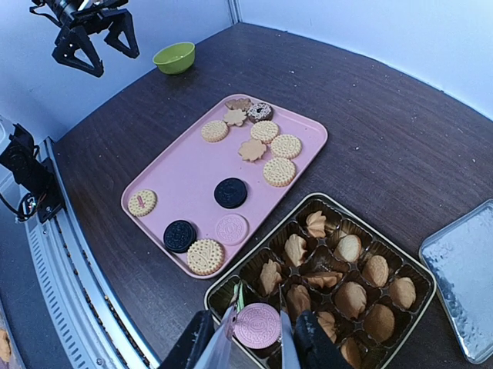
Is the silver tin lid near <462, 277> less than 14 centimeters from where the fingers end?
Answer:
no
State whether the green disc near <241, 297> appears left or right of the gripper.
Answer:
left
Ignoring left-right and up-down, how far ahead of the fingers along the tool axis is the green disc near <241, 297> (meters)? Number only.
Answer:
0.118
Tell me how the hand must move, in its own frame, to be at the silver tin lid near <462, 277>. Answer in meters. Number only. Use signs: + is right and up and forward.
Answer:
[0.271, -0.123, 0.112]
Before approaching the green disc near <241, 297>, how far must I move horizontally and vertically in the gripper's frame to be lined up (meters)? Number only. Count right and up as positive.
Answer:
[-0.011, -0.120]
